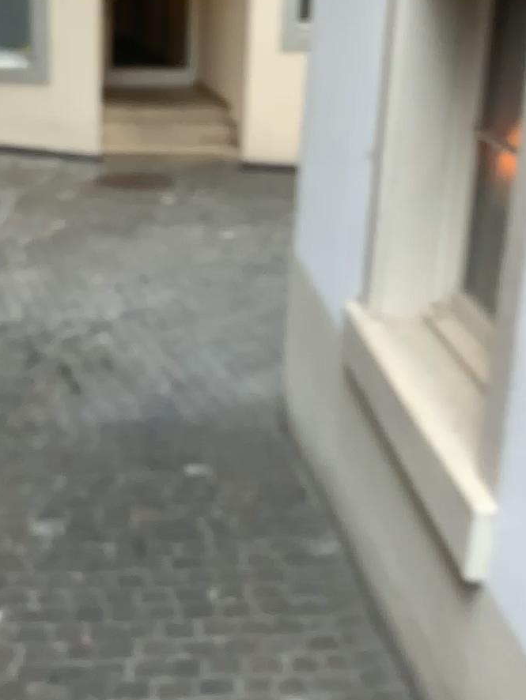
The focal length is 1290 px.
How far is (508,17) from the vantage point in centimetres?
328

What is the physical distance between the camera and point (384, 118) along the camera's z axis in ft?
12.0

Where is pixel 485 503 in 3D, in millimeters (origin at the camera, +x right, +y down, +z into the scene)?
(442, 307, 2574)

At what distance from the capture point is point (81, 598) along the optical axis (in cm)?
356

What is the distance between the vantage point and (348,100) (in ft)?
13.8

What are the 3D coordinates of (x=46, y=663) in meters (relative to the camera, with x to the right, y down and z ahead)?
(-0.54, 0.79, 3.19)

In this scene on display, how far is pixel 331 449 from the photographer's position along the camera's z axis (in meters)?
4.27

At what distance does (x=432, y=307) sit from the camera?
139 inches

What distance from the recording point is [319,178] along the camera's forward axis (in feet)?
14.8

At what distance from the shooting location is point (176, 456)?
15.5 ft

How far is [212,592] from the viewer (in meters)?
3.63
